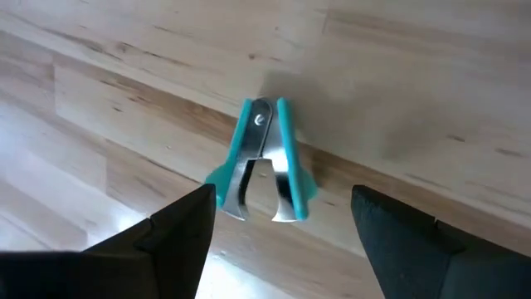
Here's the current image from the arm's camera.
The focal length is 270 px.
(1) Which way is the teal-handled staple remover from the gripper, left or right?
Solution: left
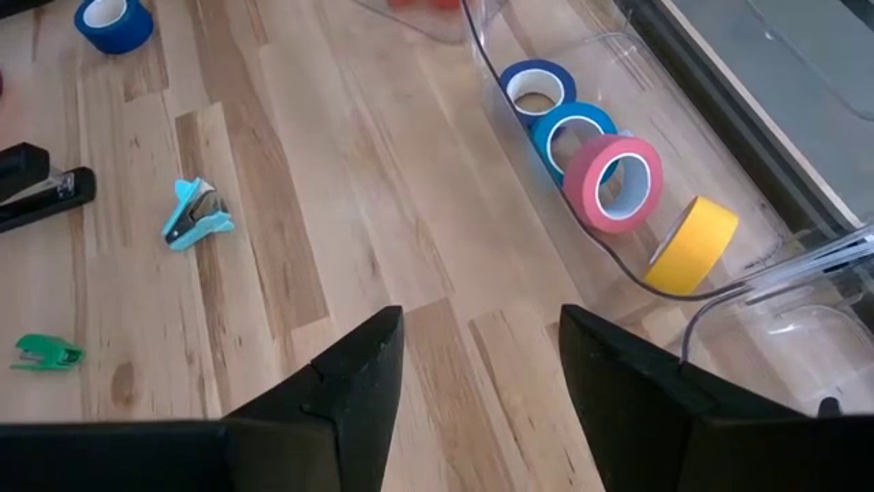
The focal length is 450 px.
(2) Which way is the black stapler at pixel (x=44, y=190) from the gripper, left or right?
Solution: left
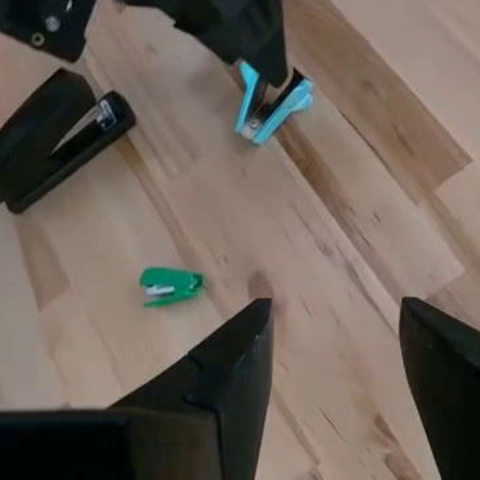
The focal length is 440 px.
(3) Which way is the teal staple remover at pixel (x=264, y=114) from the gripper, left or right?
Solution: left
